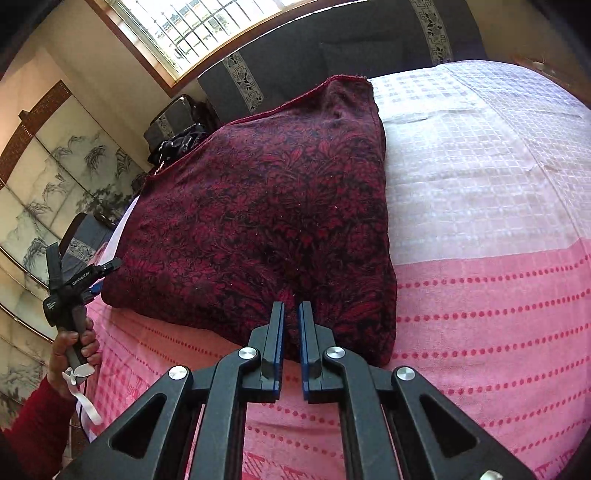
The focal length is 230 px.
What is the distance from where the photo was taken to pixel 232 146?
22.7 centimetres

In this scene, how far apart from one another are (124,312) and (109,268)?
77 millimetres

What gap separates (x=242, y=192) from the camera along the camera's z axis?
184 millimetres

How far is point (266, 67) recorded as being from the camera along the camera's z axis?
90.7cm

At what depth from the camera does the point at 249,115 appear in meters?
1.16

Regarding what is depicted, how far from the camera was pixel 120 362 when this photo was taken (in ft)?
0.74

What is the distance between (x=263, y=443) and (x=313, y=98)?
310mm

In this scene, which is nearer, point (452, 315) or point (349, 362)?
point (349, 362)

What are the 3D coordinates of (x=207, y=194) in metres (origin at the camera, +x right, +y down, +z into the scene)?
(-0.088, -0.056, 0.210)

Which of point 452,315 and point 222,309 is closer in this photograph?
point 452,315

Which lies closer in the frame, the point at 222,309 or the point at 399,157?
the point at 222,309

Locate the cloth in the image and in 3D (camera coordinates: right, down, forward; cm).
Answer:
[480, 184], at (14.6, -5.2, 12.9)

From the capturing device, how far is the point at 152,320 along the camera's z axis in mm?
227

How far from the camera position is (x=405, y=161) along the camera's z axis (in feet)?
0.59

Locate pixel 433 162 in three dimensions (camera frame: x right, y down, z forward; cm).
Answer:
(12.2, -7.8, 16.3)

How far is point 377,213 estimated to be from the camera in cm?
12.4

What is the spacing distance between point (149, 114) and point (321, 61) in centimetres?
146.6
